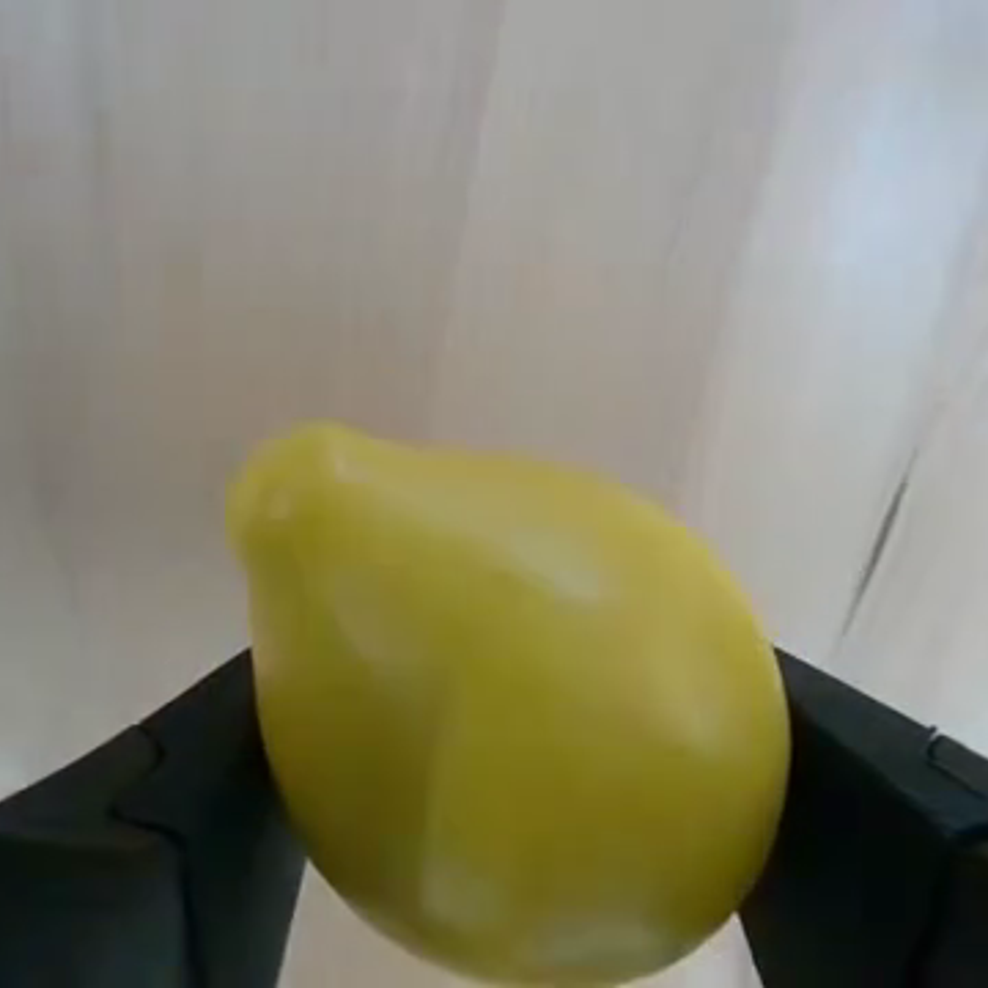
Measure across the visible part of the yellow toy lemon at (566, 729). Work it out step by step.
Real size ~ 4.7 cm
Endpoints: (257, 674), (786, 769)
Size in pixels = sqrt((786 - 257)**2 + (769 - 674)**2) = 537 px
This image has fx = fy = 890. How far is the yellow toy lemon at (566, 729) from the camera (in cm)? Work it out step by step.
Depth = focal length * real size / size in pixels = 890 * 4.7 / 537 = 7.8 cm
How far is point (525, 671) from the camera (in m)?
0.073
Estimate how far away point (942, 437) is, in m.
0.177
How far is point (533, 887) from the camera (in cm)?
7.4
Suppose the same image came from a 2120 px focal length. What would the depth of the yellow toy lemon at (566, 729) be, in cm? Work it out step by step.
Depth = focal length * real size / size in pixels = 2120 * 4.7 / 537 = 18.6 cm
